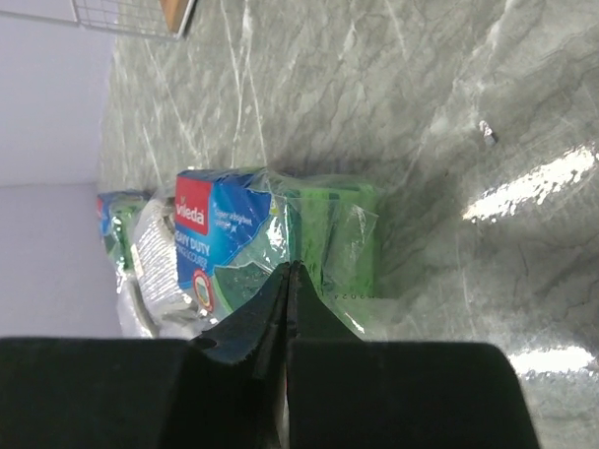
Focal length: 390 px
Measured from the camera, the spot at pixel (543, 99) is 11.9 cm away.
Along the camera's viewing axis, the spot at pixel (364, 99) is 18.1 cm out.
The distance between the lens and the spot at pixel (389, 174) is 17.4 cm.
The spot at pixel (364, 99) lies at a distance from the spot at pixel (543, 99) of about 7.9 cm.
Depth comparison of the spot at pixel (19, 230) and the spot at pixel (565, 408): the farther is the spot at pixel (19, 230).
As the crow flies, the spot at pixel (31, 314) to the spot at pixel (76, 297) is 8.5 cm.
